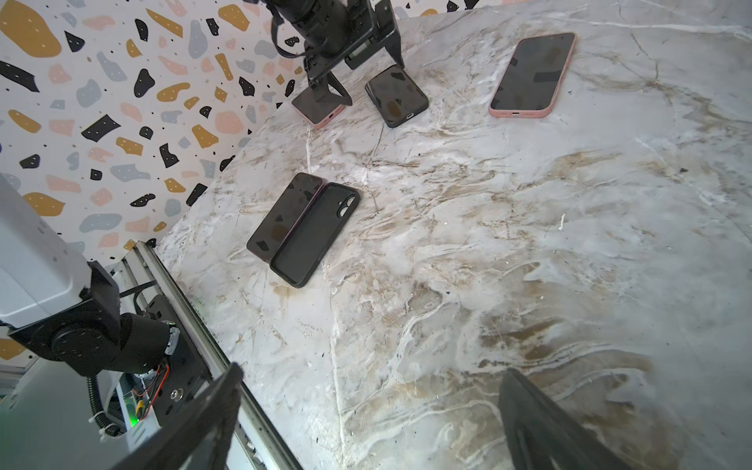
Q: If the image were cropped to keep only x >= width / 2, would the pink-cased phone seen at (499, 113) be cut out?
[A] no
[B] yes
A: A
Q: To centre the pink-cased phone in a zoomed-in view, which direction should the view window pan, right or left?
[A] right
[B] left
A: A
